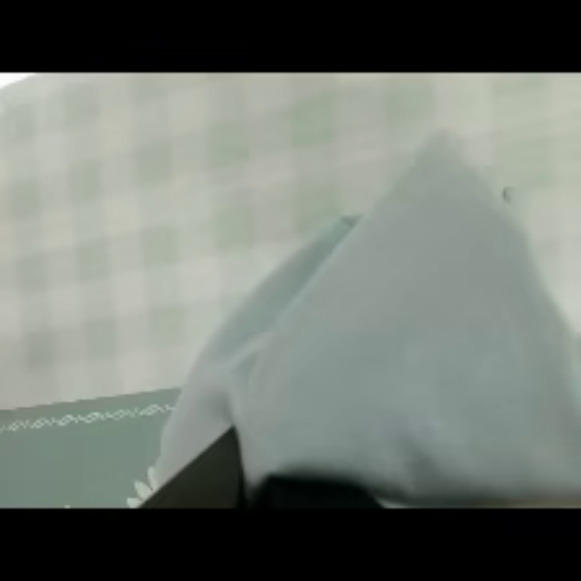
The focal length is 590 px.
Estimate how far from the lens the spot at pixel (553, 180) is. Roughly is fine.
Answer: 18 in
Give me the range from the camera to the spot at pixel (551, 190). Roughly is fine.
Answer: 18 in
Can you estimate how far the spot at pixel (551, 190) is from the spot at pixel (569, 221)? Roughly is fine.
Answer: 1 in
What is the distance between the camera and the spot at pixel (564, 208)? Roughly is fine.
Answer: 18 in
Distance of the spot at pixel (564, 208) relative to the spot at pixel (553, 180)? Roughly is fine.
Answer: 1 in
Estimate how far from the lens the spot at pixel (569, 221) is. Roughly is fine.
Answer: 18 in
Checking: how far is the spot at pixel (535, 175) from my camera right now? Roughly is fine.
Answer: 18 in
